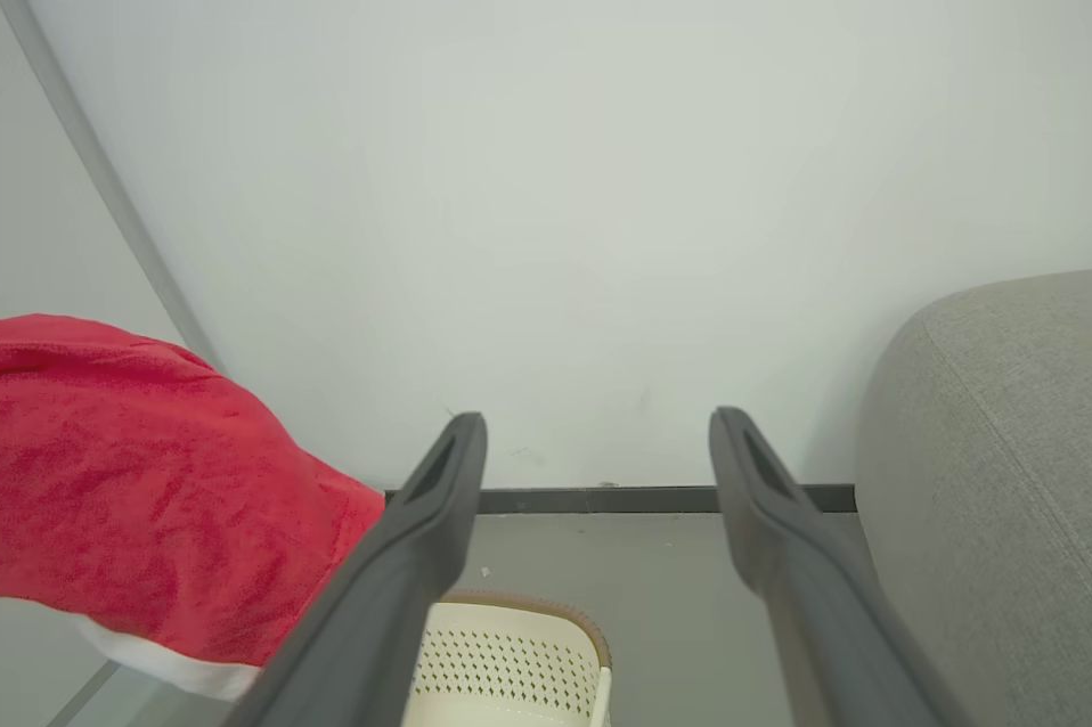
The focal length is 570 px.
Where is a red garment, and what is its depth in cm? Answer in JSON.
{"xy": [129, 503], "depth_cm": 20.3}
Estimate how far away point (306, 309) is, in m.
0.716
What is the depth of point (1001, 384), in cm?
35.2
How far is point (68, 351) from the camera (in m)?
0.204
